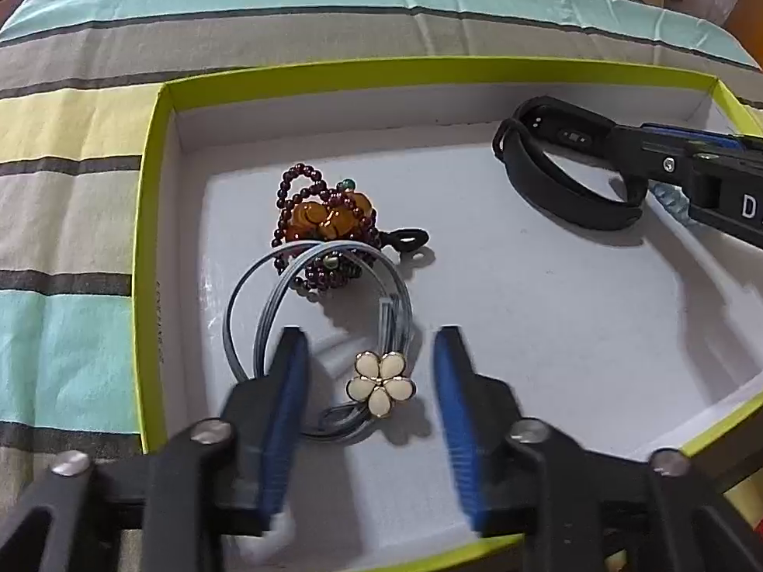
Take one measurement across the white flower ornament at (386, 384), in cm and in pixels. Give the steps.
True size ≈ 1.7 cm
Endpoints: (348, 383), (414, 385)
Size in pixels = √((414 - 348)² + (385 - 383)²) = 66 px
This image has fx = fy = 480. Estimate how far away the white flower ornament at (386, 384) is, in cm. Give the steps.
Distance from the camera = focal length · true size / size in pixels = 480 · 1.7 / 66 = 12.4 cm
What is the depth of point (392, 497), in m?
0.111
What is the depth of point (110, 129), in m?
0.171
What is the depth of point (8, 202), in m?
0.141
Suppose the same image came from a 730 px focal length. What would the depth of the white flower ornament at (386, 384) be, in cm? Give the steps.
Distance from the camera = focal length · true size / size in pixels = 730 · 1.7 / 66 = 18.8 cm
